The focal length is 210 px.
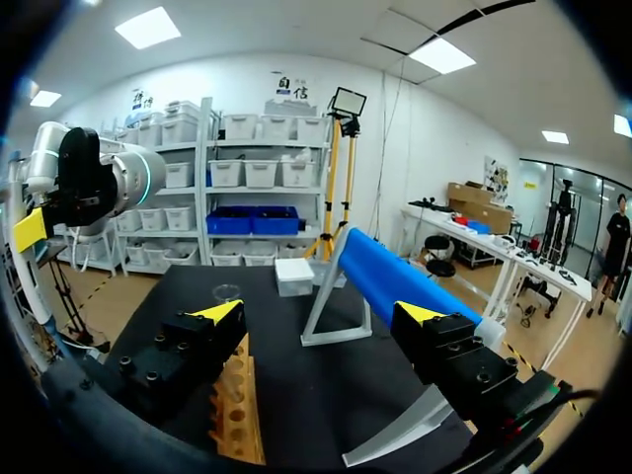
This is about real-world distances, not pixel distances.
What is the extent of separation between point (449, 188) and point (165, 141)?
365.7 centimetres

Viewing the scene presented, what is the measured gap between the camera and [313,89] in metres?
2.05

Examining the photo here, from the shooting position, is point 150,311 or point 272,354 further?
point 150,311

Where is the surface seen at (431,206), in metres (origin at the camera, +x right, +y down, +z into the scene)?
(1.216, -0.262, 2.055)

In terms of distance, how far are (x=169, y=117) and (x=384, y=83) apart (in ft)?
8.52

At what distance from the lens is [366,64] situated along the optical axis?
2016 millimetres

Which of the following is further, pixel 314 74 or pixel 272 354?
pixel 314 74

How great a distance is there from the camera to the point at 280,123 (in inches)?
64.52

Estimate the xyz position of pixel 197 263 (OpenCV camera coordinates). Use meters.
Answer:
(-1.239, 0.329, 1.835)

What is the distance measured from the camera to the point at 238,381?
0.22m

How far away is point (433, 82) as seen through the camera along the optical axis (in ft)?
6.84

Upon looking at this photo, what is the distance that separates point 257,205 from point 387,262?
223.7 cm

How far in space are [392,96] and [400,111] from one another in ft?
0.78

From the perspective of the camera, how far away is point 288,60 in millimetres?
1867

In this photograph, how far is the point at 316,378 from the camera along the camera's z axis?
12.57 inches

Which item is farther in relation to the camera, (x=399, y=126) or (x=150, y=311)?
(x=399, y=126)

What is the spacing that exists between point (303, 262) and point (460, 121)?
369.0 cm

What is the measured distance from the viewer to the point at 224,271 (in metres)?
0.70

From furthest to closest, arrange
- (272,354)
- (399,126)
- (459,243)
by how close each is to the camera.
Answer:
(459,243), (399,126), (272,354)

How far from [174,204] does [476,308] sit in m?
3.49

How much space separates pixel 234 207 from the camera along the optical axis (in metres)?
2.16

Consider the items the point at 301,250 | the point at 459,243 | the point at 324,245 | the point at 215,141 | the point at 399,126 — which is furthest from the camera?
the point at 459,243

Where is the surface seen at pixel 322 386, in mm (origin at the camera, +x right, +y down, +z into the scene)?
(4, 284, 302)
